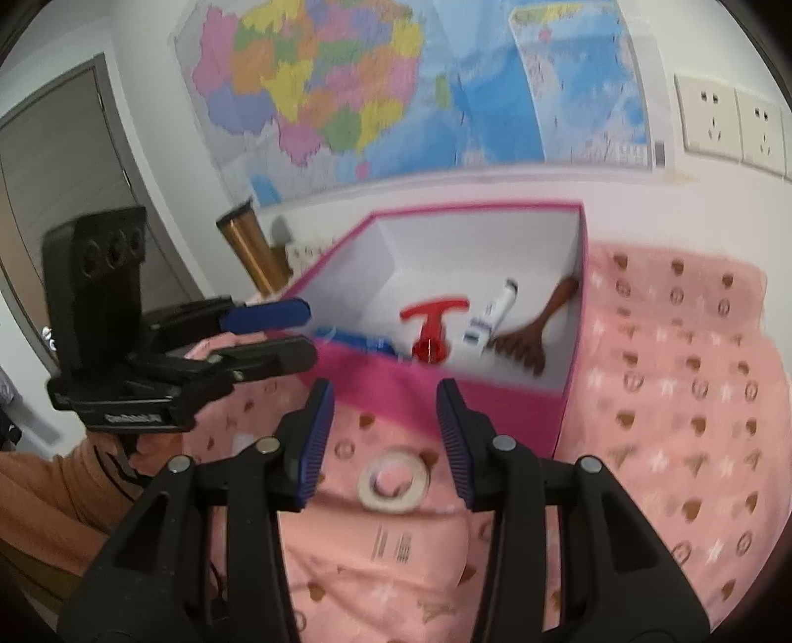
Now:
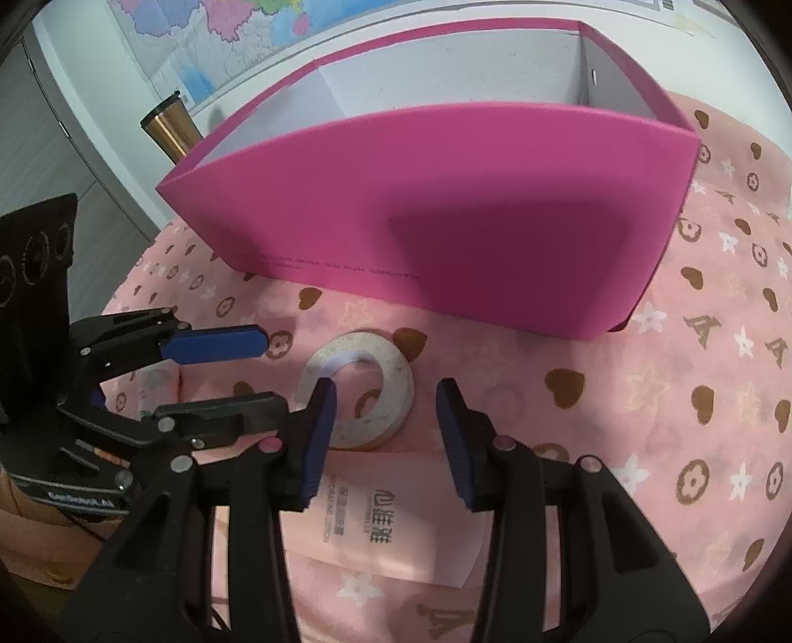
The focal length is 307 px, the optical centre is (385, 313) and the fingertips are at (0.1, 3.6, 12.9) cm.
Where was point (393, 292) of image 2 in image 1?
[422, 426]
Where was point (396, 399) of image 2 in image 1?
[418, 489]
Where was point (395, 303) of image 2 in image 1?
[422, 432]
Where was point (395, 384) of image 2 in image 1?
[419, 481]
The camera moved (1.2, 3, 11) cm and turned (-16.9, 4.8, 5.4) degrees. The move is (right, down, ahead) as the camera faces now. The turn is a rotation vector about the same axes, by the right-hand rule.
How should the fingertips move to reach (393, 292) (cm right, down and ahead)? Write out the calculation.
Same point in image 1: (422, 426)
Lens distortion: too large to triangulate
Depth ≈ 15.8 cm
Right of the camera = (x - centre x) × depth / focal length = (393 - 385) × 15.8 / 307 = 0.4 cm
Down from the camera = (y - centre y) × depth / focal length = (292 - 313) × 15.8 / 307 = -1.1 cm
From the fingertips = (right, down, depth) - fingertips = (0.4, -1.1, 15.8) - (0.1, 3.6, 12.9) = (0.3, -4.7, 2.9) cm
Between the fingers? no
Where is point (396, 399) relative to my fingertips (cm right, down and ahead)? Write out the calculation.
Same point in image 1: (418, 489)
Lens distortion: too large to triangulate
Depth ≈ 12.8 cm
Right of the camera = (x - centre x) × depth / focal length = (396 - 385) × 12.8 / 307 = 0.5 cm
Down from the camera = (y - centre y) × depth / focal length = (399 - 313) × 12.8 / 307 = 3.6 cm
From the fingertips = (right, down, depth) - fingertips = (0.5, 3.6, 12.8) - (0.1, 3.6, 12.9) = (0.4, 0.0, -0.1) cm
Between the fingers? yes
